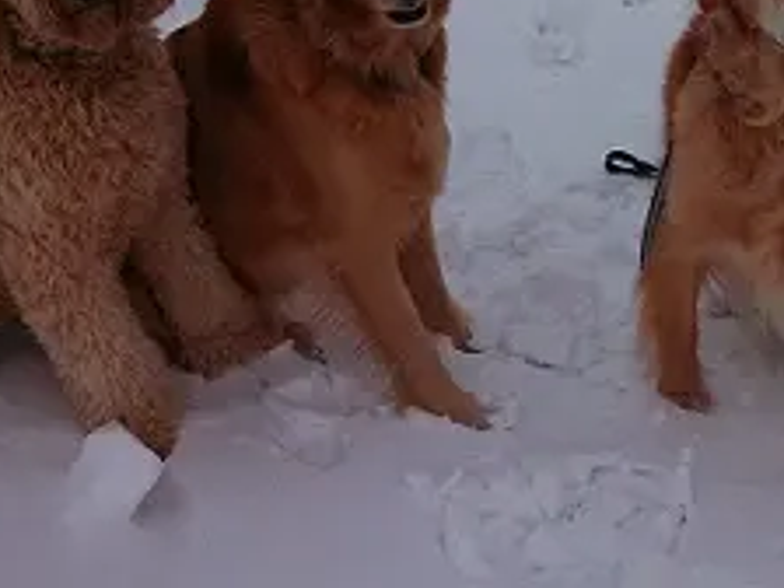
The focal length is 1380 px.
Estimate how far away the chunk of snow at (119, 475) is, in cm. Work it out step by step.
Endpoints: (136, 437), (70, 527)
Actual size ≈ 25.1 cm
Size in pixels = √((136 − 70)² + (527 − 437)²) = 112 px
Depth = focal length × actual size / size in pixels = 1380 × 25.1 / 112 = 309.3 cm
